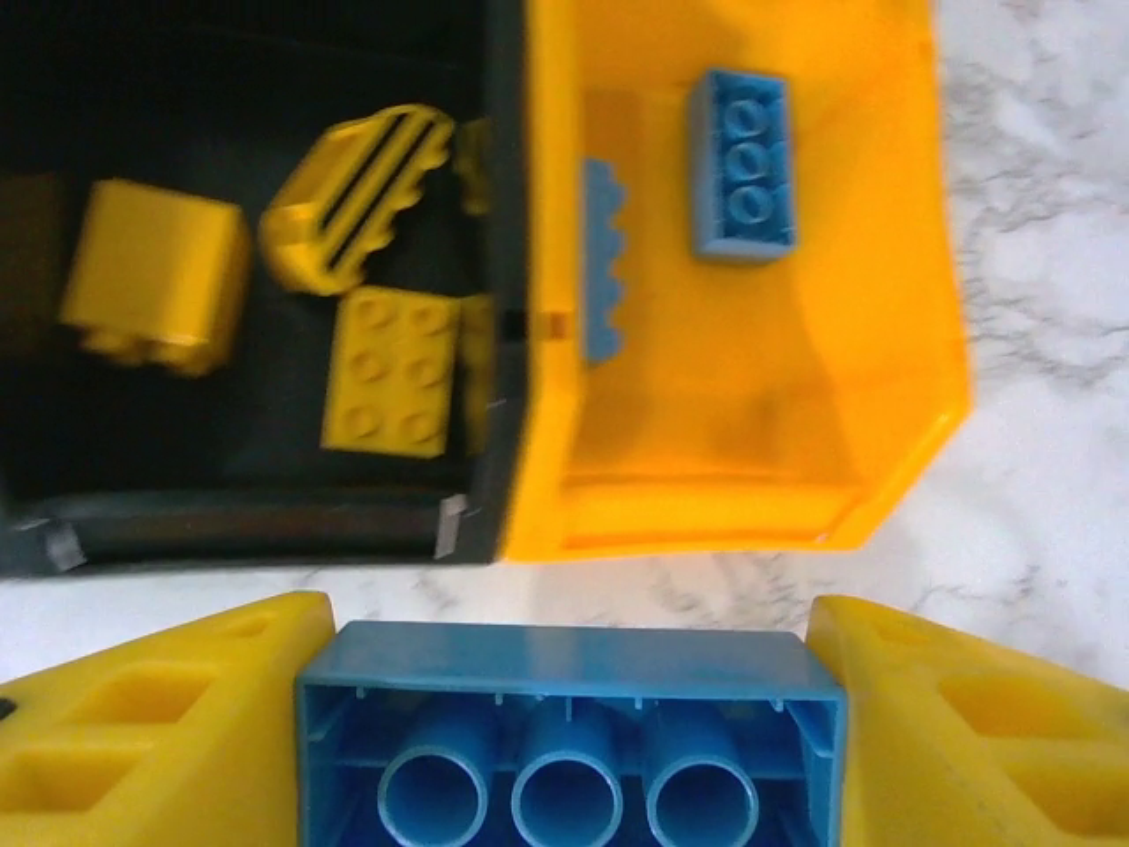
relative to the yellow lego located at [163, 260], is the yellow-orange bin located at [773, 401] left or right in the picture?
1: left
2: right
2
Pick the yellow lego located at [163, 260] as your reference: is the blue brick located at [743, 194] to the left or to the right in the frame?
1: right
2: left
1
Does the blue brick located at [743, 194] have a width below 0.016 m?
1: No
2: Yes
1
